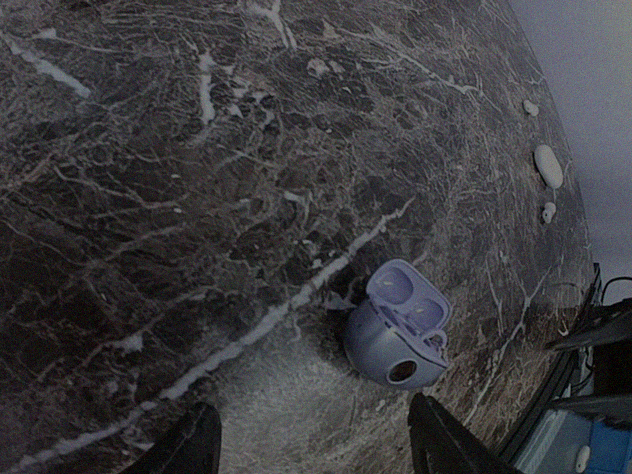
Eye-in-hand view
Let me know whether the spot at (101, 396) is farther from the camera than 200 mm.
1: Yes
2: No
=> 2
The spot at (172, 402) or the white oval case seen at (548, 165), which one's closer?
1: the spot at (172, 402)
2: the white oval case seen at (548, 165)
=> 1
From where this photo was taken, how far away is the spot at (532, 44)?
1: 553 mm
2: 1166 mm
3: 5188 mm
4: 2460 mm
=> 1
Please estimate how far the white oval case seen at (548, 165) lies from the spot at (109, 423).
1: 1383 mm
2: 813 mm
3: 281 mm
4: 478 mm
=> 4
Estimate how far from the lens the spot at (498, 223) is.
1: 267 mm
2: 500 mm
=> 1
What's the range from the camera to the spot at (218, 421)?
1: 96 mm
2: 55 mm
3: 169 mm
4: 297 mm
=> 1
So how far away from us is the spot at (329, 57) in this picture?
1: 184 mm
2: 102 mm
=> 1
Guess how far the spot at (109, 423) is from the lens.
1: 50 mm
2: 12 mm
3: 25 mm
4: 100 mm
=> 4
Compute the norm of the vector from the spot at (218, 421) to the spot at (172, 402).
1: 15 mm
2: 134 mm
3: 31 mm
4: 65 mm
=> 3
